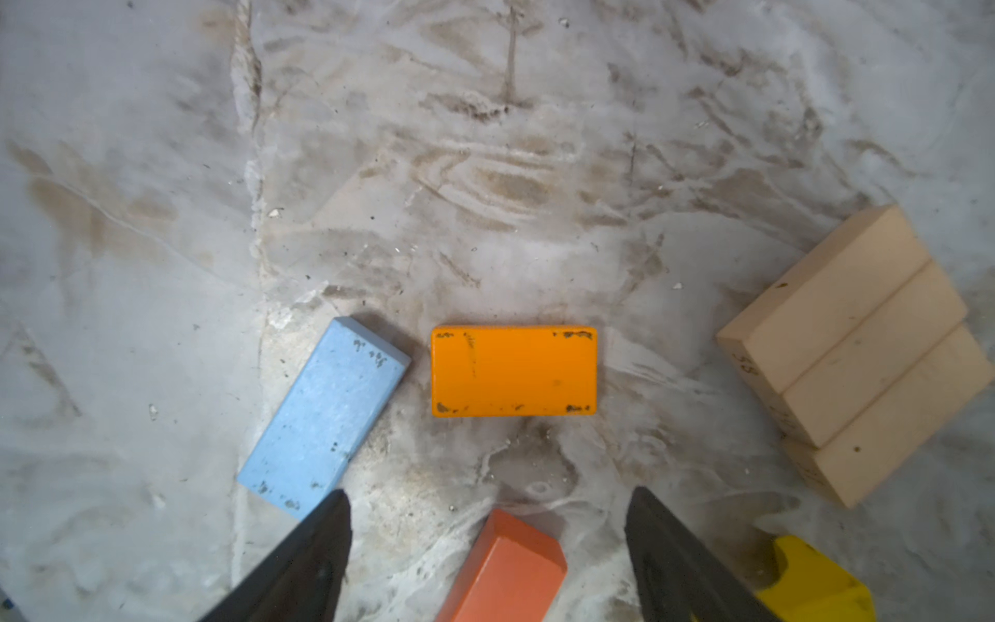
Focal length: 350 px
gripper axis vs the orange oblong block at (x=502, y=370): inside 3.7 cm? Answer: Yes
What lateral and vertical jog brings the TCP onto the line toward the yellow block at (x=816, y=592)? Answer: 11.2 cm to the right; 4.5 cm down
sideways + vertical offset from gripper axis to the blue block at (x=347, y=381) Answer: 4.6 cm to the left; 1.5 cm up
